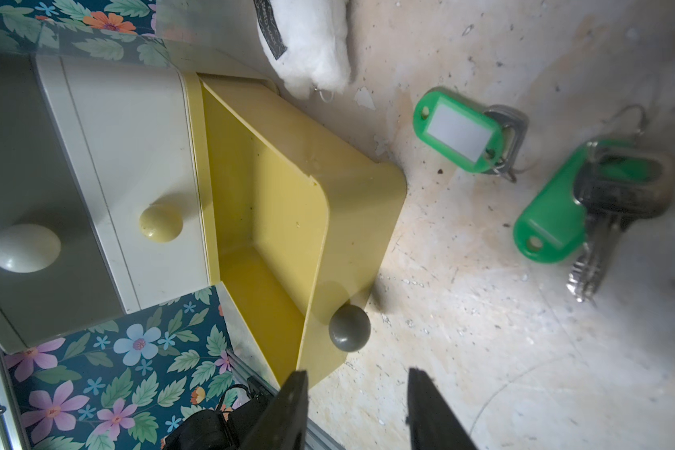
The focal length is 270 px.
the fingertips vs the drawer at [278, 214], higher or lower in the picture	lower
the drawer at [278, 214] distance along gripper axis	199 millimeters
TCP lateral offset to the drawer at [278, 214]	left 77 millimeters
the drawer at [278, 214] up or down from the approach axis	down
